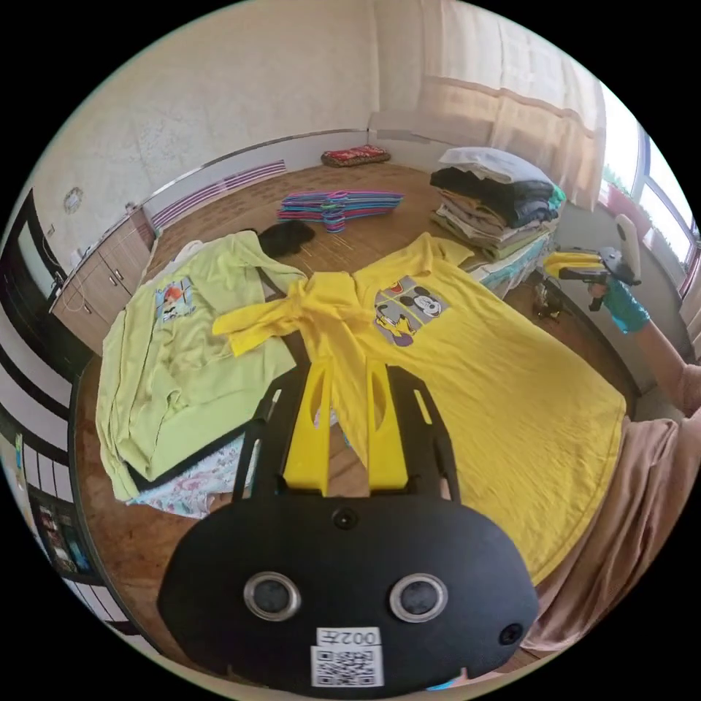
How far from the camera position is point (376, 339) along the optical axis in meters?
0.381

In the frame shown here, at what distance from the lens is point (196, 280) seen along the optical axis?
1.575 feet

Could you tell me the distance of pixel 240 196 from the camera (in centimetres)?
125.0

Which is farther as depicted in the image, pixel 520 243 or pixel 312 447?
pixel 520 243

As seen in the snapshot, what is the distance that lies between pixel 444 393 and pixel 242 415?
0.355 m

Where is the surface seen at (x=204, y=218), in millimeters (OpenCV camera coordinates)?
(-1096, -1000, 1070)

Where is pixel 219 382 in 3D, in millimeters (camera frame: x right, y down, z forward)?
(-244, 49, 326)

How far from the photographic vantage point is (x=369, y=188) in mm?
1002

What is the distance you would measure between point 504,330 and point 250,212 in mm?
1316

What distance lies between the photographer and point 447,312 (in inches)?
16.75

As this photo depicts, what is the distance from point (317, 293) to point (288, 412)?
302 millimetres

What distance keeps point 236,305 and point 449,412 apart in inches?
18.69

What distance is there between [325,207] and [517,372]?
0.692 meters

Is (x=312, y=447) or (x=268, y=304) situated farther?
(x=268, y=304)

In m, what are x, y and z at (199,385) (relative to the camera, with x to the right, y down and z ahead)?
(-0.292, 0.058, 0.322)

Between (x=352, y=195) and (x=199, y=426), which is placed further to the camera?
(x=352, y=195)

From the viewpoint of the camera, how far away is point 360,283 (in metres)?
0.452

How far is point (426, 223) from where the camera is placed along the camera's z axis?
2.315 ft

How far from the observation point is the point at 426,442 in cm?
7.2

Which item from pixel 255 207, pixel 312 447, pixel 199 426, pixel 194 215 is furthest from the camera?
pixel 194 215

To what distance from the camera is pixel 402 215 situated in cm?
74.7

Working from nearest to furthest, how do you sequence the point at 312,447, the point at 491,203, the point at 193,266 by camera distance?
the point at 312,447 → the point at 491,203 → the point at 193,266

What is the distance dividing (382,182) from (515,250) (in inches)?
38.89
